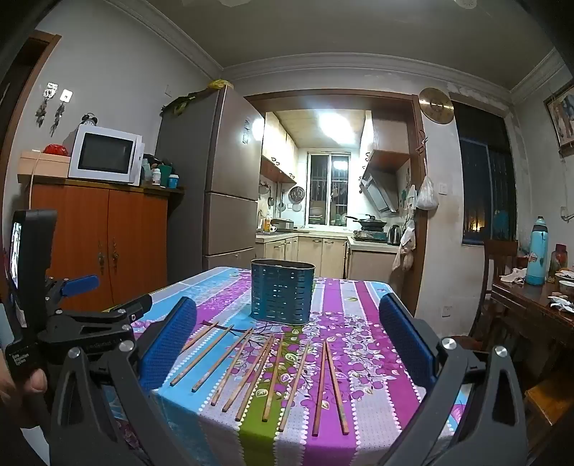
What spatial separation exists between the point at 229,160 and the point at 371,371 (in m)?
1.26

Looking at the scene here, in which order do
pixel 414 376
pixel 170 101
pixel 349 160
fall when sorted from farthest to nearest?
pixel 349 160
pixel 170 101
pixel 414 376

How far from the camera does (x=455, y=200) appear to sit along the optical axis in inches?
53.45

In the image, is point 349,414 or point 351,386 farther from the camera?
point 351,386

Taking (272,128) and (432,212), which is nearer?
(432,212)

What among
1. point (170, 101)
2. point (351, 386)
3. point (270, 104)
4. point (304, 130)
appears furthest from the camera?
point (304, 130)

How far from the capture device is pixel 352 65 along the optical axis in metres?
1.46

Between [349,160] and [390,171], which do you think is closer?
[390,171]

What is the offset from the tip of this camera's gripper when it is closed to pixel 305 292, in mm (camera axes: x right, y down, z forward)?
(37, 88, 356)

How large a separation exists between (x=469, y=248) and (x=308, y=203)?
292.9 cm

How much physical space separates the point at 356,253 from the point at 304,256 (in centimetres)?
165.4

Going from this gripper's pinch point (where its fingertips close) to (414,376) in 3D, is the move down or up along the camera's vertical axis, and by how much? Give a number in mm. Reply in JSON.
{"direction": "down", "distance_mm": 26}

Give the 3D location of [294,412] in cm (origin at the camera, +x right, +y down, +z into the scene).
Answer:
(0.9, 23.0, 22.1)

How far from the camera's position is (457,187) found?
4.418 ft

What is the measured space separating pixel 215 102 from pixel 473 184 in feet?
6.86

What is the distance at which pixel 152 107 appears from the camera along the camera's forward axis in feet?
3.85

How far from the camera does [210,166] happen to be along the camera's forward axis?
1.12 m

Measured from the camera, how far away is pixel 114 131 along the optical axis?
0.67m

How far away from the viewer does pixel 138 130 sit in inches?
44.10

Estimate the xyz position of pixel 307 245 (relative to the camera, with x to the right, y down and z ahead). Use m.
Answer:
(0.305, 0.130, 3.431)

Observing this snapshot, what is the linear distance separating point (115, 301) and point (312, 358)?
3.135 ft

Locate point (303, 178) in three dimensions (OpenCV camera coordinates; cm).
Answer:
(27.6, -106.1, 388.0)

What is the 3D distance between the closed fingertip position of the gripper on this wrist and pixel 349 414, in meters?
0.23

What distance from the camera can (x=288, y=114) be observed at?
8.234 ft

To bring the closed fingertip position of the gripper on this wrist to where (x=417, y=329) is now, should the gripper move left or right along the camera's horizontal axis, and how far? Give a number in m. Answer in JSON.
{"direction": "right", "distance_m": 0.059}

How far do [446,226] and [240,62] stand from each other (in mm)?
2393

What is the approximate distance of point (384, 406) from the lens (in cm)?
21.6
